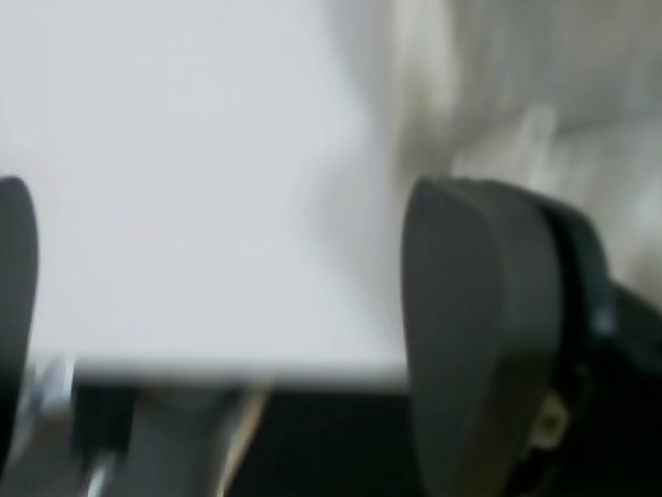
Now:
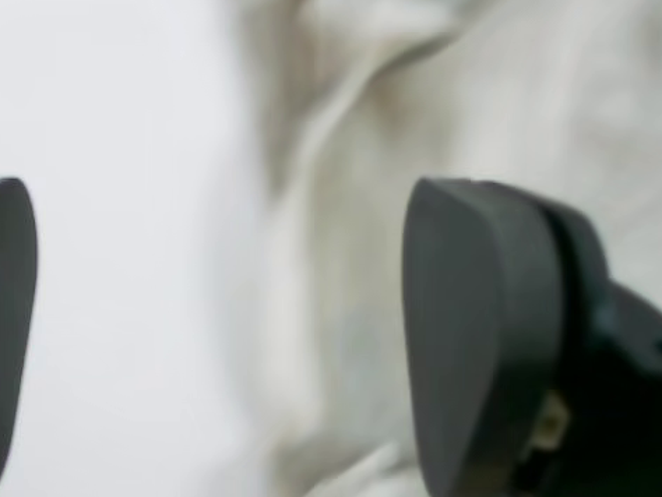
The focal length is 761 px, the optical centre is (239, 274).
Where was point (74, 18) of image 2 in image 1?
out of view
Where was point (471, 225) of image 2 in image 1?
on the gripper
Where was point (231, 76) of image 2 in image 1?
out of view
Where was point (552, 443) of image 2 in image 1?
on the gripper
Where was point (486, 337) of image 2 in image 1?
on the gripper
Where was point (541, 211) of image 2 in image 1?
on the gripper
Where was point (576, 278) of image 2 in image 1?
on the gripper
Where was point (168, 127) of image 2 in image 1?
out of view
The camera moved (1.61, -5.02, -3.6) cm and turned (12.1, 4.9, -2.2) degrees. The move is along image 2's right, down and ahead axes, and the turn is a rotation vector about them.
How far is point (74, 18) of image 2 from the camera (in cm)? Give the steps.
Same point in image 1: out of view, so can't triangulate
Depth by eye ≈ 25.4 cm
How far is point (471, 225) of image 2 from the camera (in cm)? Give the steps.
Same point in image 1: it moves with the camera, so can't triangulate
Depth by eye ≈ 8.8 cm
